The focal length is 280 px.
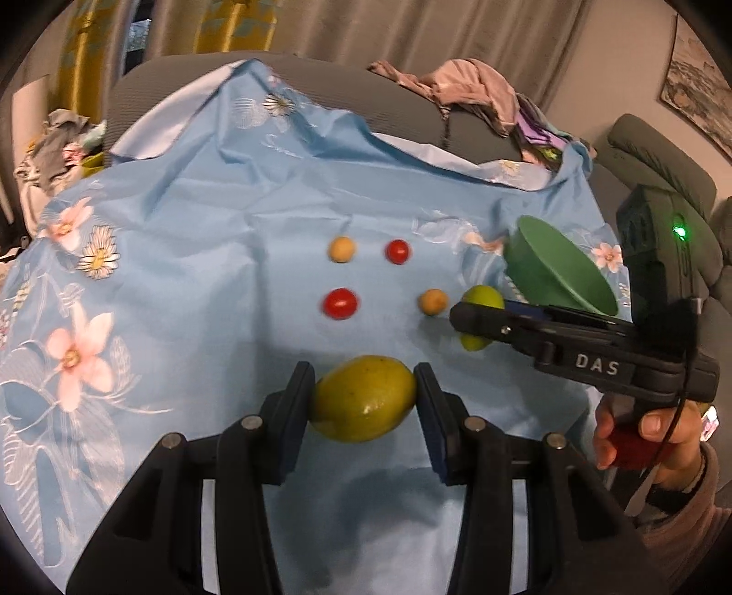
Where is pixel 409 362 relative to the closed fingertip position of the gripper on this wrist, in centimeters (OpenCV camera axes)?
(3.6, 1.7, 9.5)

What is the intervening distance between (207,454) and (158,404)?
115mm

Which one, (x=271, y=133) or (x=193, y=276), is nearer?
(x=193, y=276)

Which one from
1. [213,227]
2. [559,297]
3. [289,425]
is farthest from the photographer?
[559,297]

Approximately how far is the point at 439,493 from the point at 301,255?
241 mm

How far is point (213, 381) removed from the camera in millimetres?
161

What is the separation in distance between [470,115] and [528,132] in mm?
178

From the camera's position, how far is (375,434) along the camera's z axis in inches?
3.88

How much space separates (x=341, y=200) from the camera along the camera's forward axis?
0.36 metres

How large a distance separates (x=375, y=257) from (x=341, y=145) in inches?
12.14

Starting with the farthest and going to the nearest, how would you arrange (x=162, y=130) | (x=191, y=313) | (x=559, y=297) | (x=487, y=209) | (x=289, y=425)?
1. (x=487, y=209)
2. (x=162, y=130)
3. (x=559, y=297)
4. (x=191, y=313)
5. (x=289, y=425)

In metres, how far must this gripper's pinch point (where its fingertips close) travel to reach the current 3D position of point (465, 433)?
0.07

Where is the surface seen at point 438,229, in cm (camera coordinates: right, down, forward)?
(9.4, -9.1, 34.9)

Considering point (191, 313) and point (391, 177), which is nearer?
point (191, 313)

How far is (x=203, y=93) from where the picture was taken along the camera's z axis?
1.079 feet

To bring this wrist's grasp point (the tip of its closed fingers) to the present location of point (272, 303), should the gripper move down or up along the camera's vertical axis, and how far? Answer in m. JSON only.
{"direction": "up", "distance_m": 0.032}

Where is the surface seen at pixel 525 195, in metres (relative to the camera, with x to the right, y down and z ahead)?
(0.418, -0.272, 0.613)

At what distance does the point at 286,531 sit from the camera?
9.8 cm

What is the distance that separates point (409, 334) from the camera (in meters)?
0.25

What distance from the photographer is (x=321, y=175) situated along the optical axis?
0.41m

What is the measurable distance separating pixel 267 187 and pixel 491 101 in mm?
596

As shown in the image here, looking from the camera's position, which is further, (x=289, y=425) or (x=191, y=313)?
(x=191, y=313)

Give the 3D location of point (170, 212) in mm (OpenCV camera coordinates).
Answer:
(-207, -92, 232)

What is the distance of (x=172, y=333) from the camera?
0.17 meters

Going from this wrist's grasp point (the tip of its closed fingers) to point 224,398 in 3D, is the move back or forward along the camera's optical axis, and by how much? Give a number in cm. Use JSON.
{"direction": "forward", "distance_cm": 2.5}

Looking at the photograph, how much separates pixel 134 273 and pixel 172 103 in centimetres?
36.8

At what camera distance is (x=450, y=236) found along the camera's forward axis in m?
0.36
